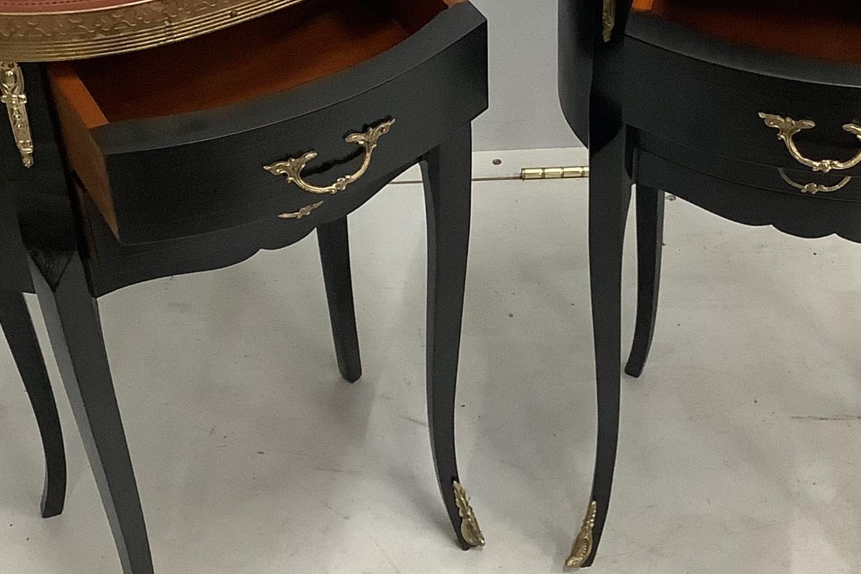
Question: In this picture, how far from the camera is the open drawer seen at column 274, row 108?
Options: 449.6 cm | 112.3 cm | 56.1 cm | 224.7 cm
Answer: 112.3 cm

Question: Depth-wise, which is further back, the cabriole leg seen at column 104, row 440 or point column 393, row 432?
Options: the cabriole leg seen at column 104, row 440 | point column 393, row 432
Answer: point column 393, row 432

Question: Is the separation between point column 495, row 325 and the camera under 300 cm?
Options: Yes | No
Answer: Yes

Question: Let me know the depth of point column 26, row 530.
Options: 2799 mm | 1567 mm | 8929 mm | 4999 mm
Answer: 1567 mm

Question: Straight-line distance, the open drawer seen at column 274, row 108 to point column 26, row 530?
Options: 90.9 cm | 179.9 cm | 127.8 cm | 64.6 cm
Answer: 64.6 cm

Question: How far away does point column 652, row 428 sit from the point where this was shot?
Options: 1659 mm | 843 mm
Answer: 1659 mm

